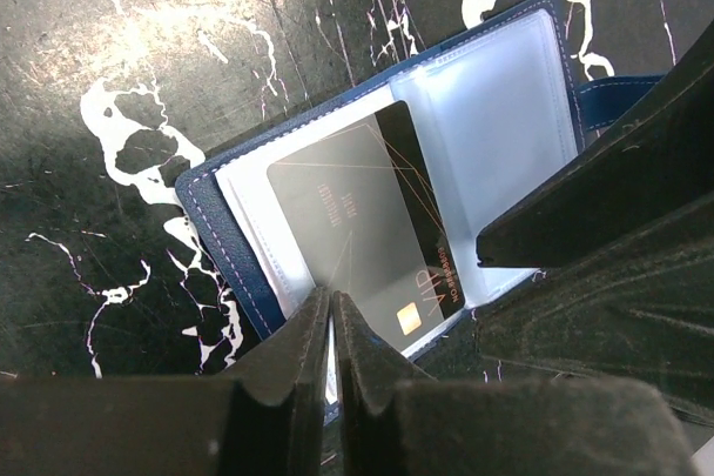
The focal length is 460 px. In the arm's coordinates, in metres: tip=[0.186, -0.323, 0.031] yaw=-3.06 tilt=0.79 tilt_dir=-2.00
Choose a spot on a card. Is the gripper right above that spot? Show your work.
Card: pixel (352, 192)
Where the gripper would land: (329, 302)
Offset right in the picture ≈ 0.010 m
Offset up in the picture ≈ 0.035 m
Picture right, in the arm's axes = (cos(yaw), sin(yaw)) = (cos(-3.06), sin(-3.06)) = (-0.997, -0.082)
Picture up, in the arm's axes = (-sin(yaw), cos(yaw)) = (0.082, -0.997)
Move = offset right · picture right + offset up · picture up = 0.010 · (-0.997, -0.082) + 0.035 · (0.082, -0.997) = (-0.007, -0.036) m
Target = tip + move = (0.186, -0.323) + (-0.007, -0.036) = (0.179, -0.359) m
Length of the move = √((-0.007)² + (-0.036)²) = 0.037 m
Lined up (within 0.02 m)? 0.037 ≥ 0.02, so no
